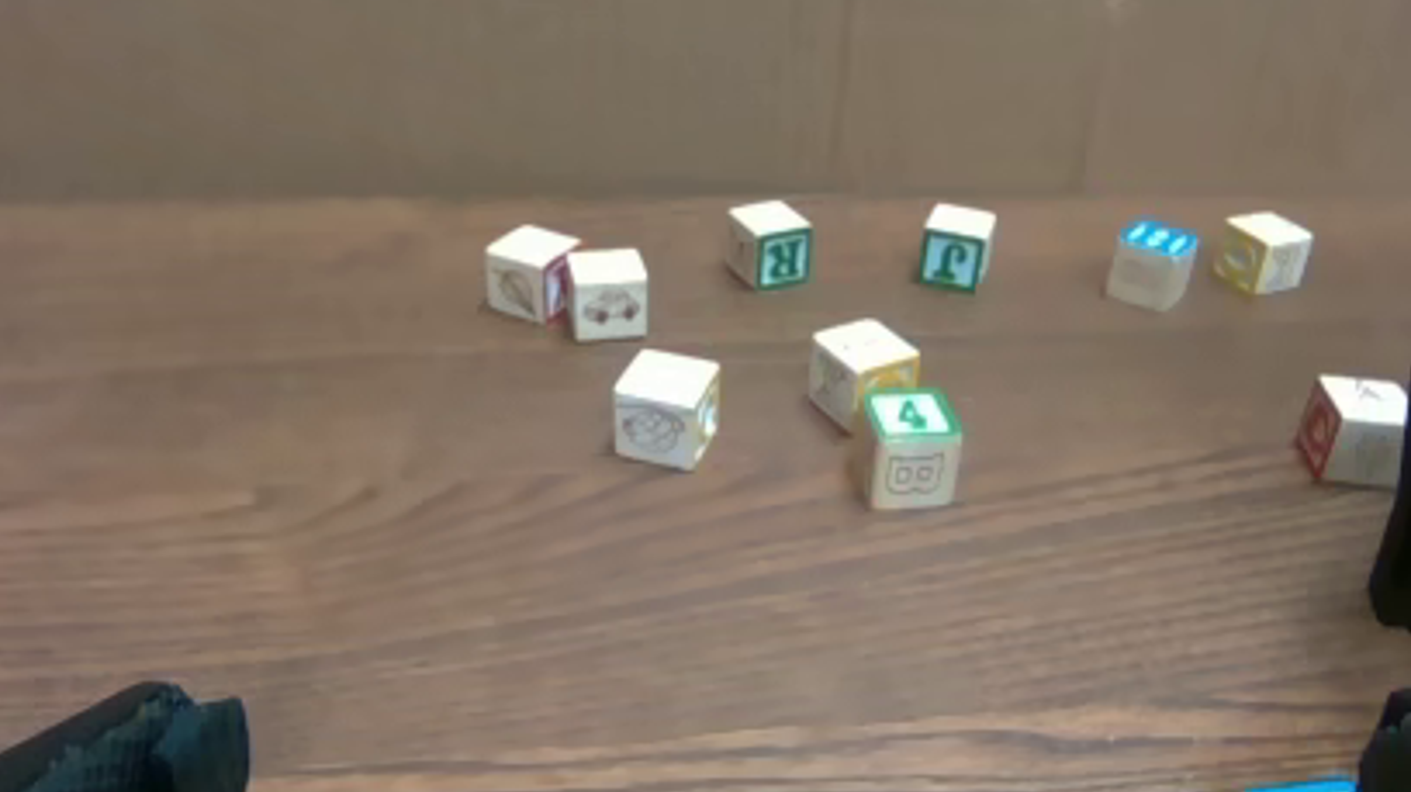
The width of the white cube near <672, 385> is 38 millimeters.
